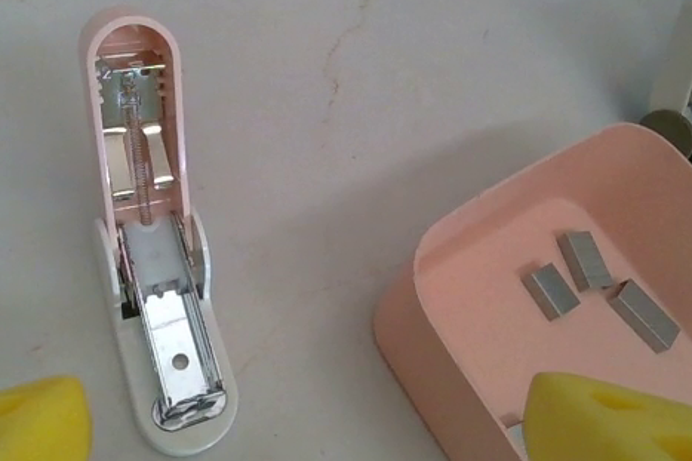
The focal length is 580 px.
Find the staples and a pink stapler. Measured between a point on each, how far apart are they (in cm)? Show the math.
Staples: pixel (589, 264), depth: about 21.7 cm
Pink stapler: pixel (160, 277), depth: about 15.5 cm
Gap across the image: about 14.6 cm
Depth gap = 21.7 - 15.5 = 6.2 cm
Distance = sqrt(gap across the image^2 + depth gap^2) = sqrt(14.6^2 + 6.2^2) = 15.9 cm
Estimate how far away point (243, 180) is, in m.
0.201
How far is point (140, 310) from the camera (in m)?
0.152
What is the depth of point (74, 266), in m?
0.170
